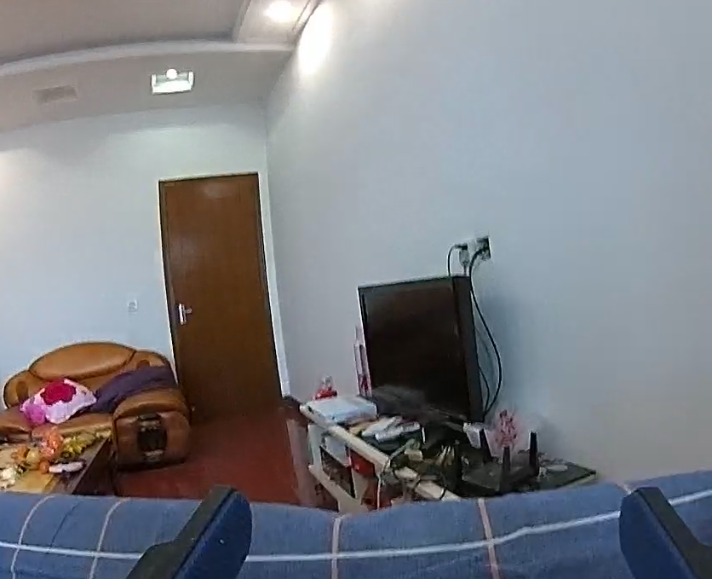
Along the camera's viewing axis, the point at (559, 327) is 133 cm out.
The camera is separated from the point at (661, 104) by 95 cm.
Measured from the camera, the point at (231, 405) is 437 cm away.
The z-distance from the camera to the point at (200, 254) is 440 cm.
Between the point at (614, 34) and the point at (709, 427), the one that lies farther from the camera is the point at (614, 34).
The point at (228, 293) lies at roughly 446 cm from the camera.
